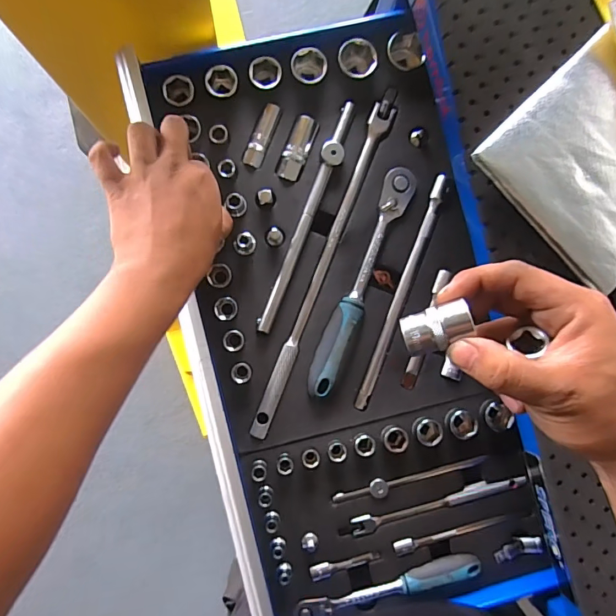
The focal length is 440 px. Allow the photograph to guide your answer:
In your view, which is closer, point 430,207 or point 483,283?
point 483,283

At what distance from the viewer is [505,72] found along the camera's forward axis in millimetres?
373

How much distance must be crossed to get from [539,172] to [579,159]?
36 mm

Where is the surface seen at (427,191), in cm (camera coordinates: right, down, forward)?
(12.3, -12.0, 45.7)

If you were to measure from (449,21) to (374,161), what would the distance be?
0.130 metres

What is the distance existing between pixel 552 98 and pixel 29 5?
44.9cm

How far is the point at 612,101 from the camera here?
36.9 cm

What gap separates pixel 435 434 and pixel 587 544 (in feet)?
0.477

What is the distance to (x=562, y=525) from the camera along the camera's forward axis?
0.375m

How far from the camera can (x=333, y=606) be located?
42.9 centimetres

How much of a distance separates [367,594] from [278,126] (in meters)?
0.477

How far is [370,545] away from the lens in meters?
0.437

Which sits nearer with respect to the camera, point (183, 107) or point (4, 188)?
point (183, 107)

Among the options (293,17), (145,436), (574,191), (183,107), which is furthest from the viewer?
(293,17)

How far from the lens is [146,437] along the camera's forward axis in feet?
3.963

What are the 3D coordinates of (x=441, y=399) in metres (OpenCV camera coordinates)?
(0.137, 0.094, 0.453)

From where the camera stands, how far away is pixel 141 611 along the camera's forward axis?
1204mm

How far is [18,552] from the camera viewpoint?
0.739 ft

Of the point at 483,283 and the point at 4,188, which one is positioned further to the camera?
the point at 4,188

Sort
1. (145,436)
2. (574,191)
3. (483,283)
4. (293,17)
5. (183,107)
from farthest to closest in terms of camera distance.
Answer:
(293,17) > (145,436) > (183,107) > (574,191) > (483,283)

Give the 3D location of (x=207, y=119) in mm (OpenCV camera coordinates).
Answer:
(-98, -184, 428)

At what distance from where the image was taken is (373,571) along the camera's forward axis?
0.437 m

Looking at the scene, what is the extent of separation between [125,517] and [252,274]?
1.065 m
